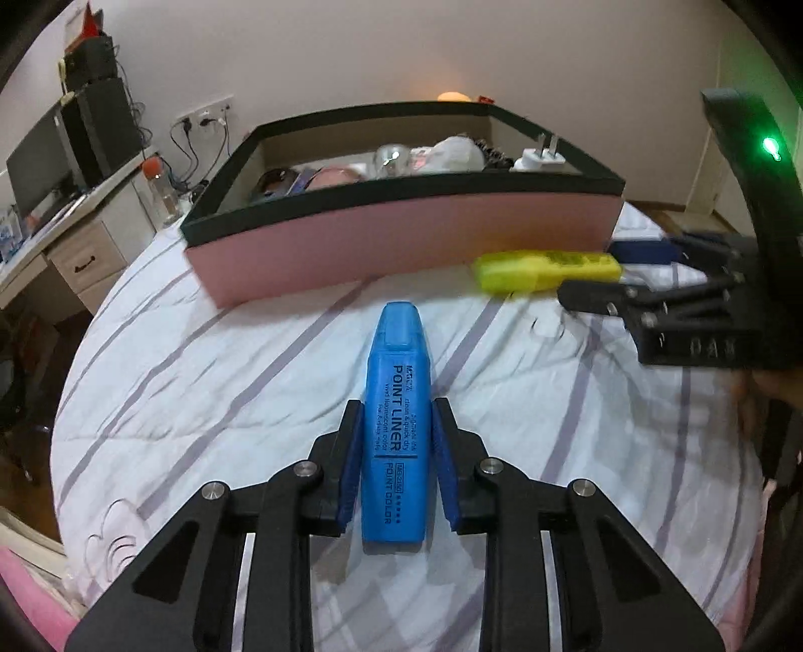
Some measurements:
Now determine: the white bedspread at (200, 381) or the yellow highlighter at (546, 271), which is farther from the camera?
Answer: The yellow highlighter.
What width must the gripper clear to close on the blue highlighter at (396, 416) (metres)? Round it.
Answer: Approximately 0.02 metres.
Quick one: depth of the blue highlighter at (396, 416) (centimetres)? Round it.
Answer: Approximately 10 centimetres.
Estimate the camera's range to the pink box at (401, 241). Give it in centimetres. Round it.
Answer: Approximately 16 centimetres.
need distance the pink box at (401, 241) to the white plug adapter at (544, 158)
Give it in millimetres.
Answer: Approximately 111 millimetres.
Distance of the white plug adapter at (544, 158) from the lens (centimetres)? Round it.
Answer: Approximately 16 centimetres.
